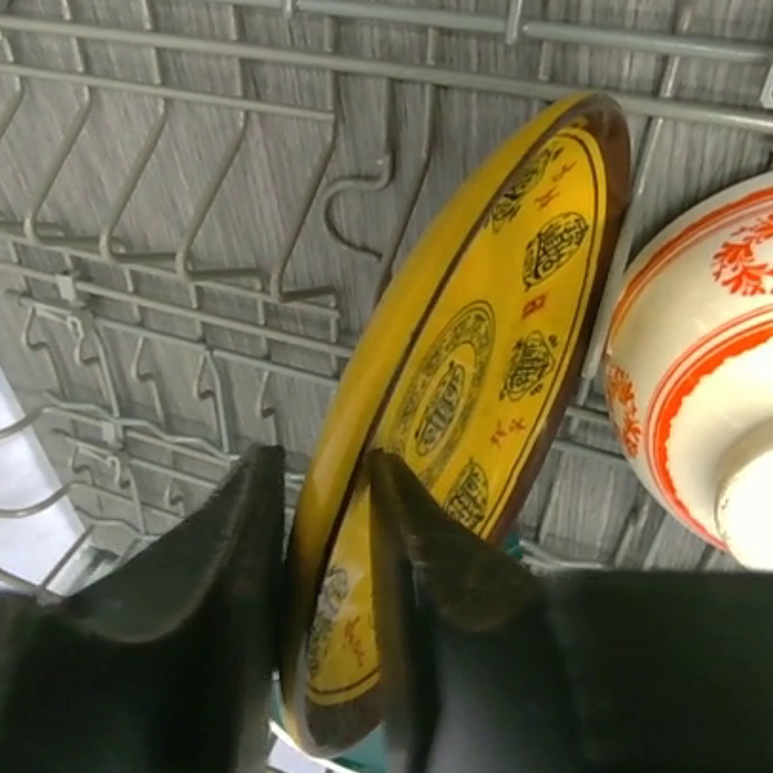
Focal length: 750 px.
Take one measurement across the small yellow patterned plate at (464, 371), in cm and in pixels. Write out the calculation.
Actual span ≈ 12.4 cm
Edge pixels: (299, 744), (585, 95)
Apparent span = √((585 − 299)² + (744 − 95)²) = 709 px
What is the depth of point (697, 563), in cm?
26.8
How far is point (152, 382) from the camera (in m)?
0.324
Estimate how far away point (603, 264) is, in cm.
20.1
